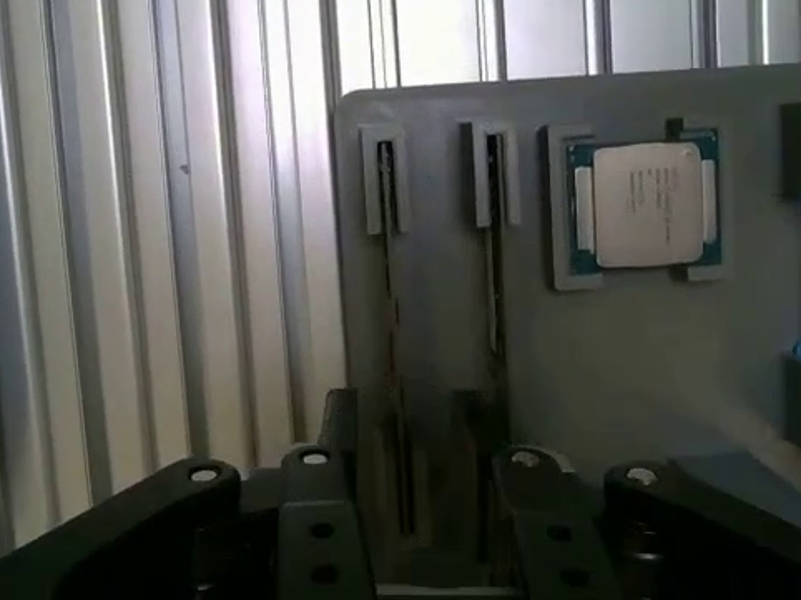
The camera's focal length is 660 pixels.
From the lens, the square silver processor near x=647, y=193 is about 0.223 m away.
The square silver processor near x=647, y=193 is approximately 0.048 m in width.
